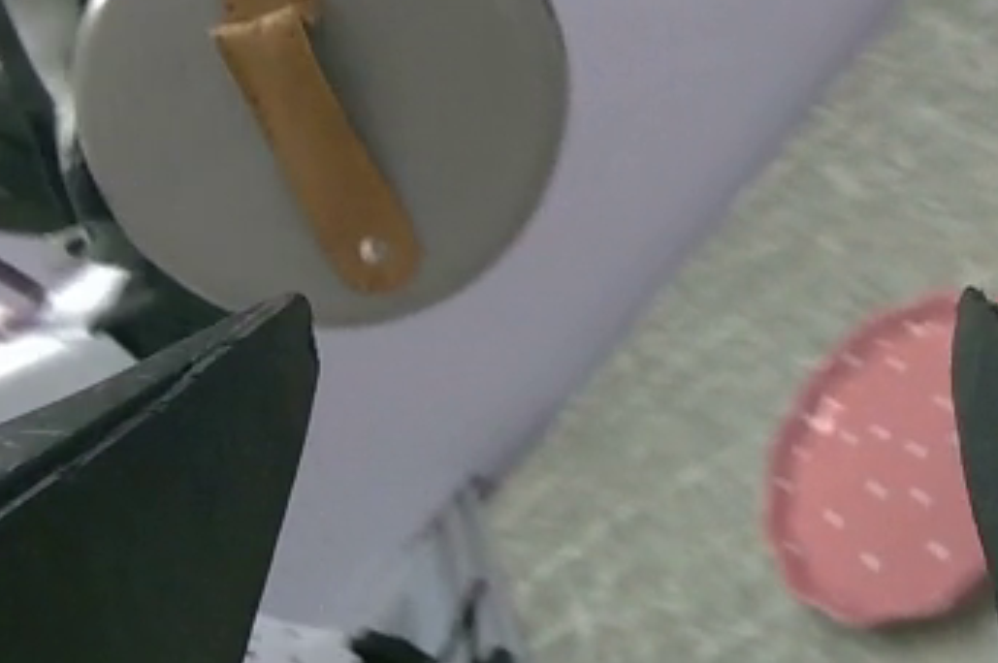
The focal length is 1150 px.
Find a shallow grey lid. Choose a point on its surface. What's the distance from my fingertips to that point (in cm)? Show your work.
Where the fingertips would meet: pixel (626, 322), depth: about 14.9 cm
Shallow grey lid: pixel (443, 56), depth: about 24.7 cm
Forward = object depth - fingertip depth = 24.7 - 14.9 = 9.8 cm
Right of the fingertips: about -4.3 cm
Down from the fingertips: about -4.5 cm
Straight-line distance = sqrt(forward^2 + right^2 + down^2) = sqrt(9.8^2 + (-4.3)^2 + (-4.5)^2) = 11.6 cm
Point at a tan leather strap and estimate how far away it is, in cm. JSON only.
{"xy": [350, 207], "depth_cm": 25.2}
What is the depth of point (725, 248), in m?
0.91
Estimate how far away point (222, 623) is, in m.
0.12
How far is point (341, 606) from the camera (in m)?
0.99
